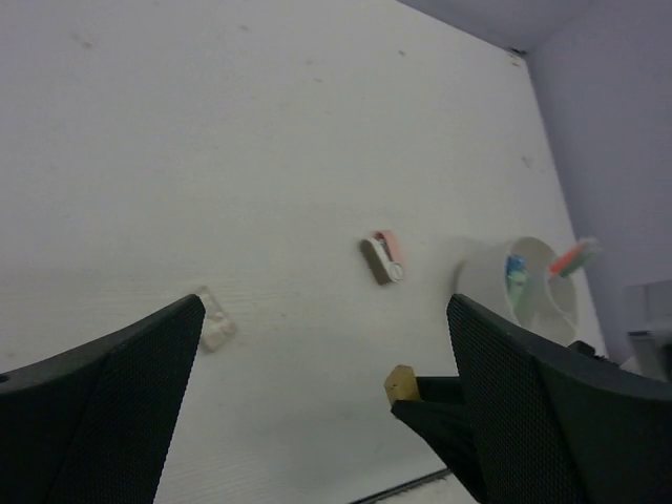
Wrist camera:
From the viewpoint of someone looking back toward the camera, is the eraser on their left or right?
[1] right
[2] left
1
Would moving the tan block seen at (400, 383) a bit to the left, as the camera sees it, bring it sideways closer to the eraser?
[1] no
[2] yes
2
